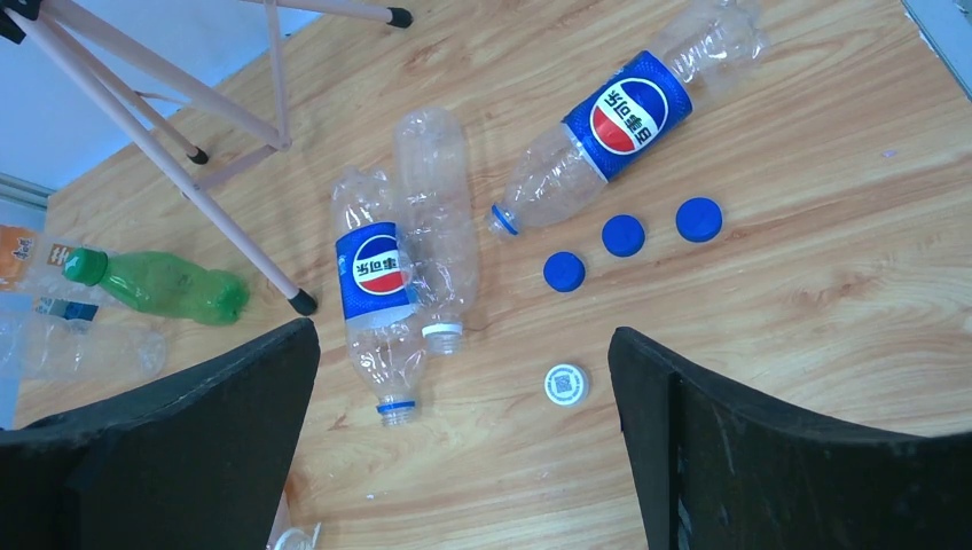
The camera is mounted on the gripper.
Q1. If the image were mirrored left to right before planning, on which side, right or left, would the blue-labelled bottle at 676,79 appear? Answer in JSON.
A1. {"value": "left"}

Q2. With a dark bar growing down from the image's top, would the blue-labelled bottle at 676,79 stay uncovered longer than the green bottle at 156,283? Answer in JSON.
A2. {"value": "no"}

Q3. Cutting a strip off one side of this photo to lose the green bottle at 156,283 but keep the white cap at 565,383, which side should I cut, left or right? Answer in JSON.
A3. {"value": "left"}

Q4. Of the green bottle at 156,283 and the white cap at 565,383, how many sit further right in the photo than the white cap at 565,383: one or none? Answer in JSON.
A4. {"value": "none"}

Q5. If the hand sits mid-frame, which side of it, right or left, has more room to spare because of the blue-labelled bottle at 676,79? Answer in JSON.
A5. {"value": "left"}

